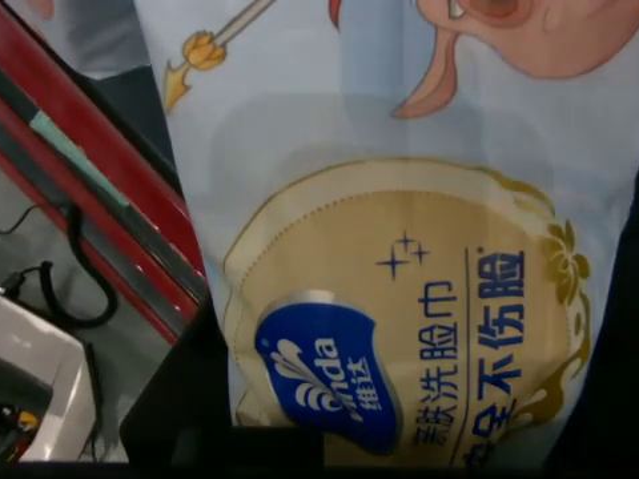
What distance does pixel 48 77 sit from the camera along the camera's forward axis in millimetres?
312

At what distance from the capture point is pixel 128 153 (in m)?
0.313

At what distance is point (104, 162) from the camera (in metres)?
0.315

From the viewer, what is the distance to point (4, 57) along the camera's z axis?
12.48 inches

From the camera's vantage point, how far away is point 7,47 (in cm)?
31.5
